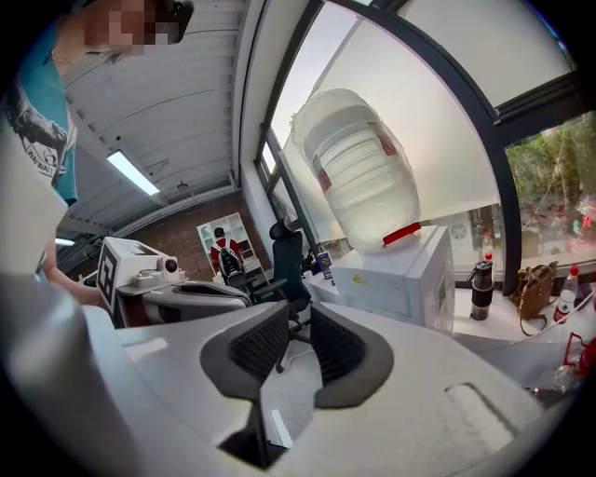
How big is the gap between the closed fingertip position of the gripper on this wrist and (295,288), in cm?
109.6

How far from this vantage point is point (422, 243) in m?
0.274

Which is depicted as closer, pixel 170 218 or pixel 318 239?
pixel 318 239

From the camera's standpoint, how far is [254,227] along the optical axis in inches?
127.32

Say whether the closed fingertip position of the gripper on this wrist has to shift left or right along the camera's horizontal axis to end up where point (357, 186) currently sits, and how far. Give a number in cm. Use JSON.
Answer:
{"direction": "right", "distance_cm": 14.1}

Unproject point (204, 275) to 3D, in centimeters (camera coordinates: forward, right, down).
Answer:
(281.8, -215.0, 91.6)

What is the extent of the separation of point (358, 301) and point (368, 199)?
28.6cm

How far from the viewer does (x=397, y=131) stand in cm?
56.8

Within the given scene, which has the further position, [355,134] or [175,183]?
[175,183]

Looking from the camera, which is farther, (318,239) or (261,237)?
(261,237)

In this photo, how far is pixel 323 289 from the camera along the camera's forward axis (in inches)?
49.90

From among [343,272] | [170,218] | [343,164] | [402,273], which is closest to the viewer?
[402,273]

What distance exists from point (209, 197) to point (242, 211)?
0.820 meters

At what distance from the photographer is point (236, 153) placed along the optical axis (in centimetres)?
218.5

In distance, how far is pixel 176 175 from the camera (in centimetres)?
207.3

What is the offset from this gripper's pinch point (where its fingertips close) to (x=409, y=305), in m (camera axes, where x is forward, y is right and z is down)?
(0.110, 0.223, 0.083)

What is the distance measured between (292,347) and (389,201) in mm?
1389

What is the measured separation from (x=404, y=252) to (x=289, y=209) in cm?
207.2

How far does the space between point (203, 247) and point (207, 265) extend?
0.429 meters

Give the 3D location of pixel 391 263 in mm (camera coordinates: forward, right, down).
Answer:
(272, 203, 61)

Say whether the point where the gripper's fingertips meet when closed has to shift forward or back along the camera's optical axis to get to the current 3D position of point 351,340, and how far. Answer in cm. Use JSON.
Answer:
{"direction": "back", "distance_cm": 4.6}

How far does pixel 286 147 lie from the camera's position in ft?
5.091

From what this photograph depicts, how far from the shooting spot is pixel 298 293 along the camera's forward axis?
111.5 centimetres

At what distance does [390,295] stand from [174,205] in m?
3.789

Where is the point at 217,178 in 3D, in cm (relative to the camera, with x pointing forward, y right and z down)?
(290.4, -189.1, -133.3)

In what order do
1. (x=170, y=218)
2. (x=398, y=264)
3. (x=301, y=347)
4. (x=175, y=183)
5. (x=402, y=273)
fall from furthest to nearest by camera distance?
(x=170, y=218) > (x=175, y=183) > (x=301, y=347) > (x=398, y=264) > (x=402, y=273)

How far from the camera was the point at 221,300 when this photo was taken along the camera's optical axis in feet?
0.343
